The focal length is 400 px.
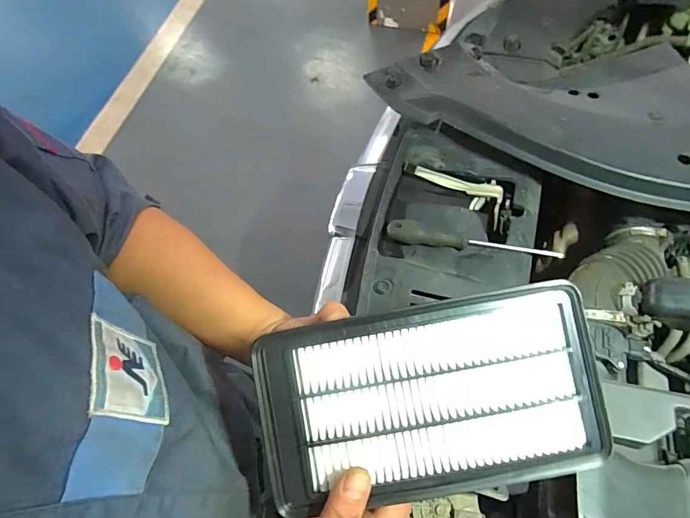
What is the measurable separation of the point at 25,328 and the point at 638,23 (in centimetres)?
120.7

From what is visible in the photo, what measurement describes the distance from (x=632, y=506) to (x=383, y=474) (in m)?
0.236

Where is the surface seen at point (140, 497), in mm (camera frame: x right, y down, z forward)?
(-125, 147, 248)

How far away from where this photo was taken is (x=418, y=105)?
0.616 m

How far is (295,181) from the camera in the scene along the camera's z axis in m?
1.745

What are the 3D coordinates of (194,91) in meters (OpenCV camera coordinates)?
(-0.718, -0.804, 1.998)

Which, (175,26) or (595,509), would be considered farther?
(175,26)

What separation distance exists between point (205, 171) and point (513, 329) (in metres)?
1.723

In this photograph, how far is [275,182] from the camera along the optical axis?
175.9cm

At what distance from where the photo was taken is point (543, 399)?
278 mm

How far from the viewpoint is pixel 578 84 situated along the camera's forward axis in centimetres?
58.4

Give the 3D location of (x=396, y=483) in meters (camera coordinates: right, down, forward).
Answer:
(0.037, 0.161, 0.278)

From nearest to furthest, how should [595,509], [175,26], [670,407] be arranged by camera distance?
[595,509], [670,407], [175,26]

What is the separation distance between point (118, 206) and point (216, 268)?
0.323 ft

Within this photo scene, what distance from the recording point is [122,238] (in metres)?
0.366

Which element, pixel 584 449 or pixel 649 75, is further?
pixel 649 75

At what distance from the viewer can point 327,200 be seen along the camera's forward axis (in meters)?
1.719

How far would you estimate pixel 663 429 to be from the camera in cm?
36.5

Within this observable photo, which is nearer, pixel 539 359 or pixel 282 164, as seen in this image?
pixel 539 359

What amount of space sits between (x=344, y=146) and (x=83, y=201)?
1.655 metres

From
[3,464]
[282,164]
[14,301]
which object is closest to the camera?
[3,464]

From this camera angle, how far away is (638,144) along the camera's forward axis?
505 millimetres

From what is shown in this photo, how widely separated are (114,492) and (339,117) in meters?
1.876
